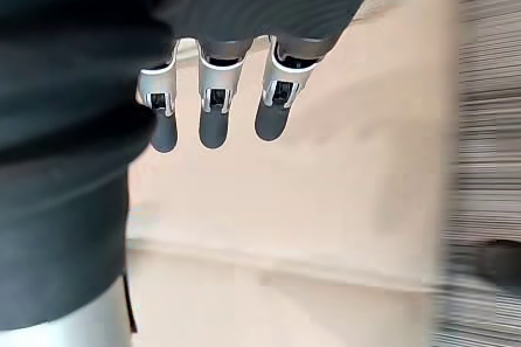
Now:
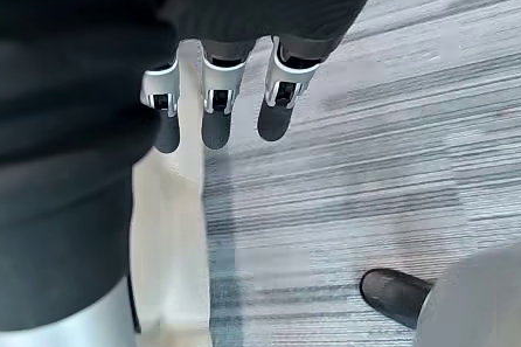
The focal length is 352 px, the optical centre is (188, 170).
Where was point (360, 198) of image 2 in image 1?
out of view
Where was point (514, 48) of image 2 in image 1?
out of view
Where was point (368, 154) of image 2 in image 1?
out of view
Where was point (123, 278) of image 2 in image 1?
on the gripper
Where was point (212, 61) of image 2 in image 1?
on the gripper
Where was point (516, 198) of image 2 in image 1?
out of view
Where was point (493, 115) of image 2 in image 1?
out of view
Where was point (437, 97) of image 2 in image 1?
out of view
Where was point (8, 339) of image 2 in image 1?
on the gripper
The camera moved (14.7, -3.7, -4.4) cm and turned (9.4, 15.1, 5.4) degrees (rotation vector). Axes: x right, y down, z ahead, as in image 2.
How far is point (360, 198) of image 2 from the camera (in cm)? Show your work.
Match in image 1: out of view, so can't triangulate
Depth ≈ 55.3 cm
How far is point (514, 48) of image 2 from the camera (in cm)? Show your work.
Match in image 1: out of view, so can't triangulate
Depth ≈ 53.0 cm
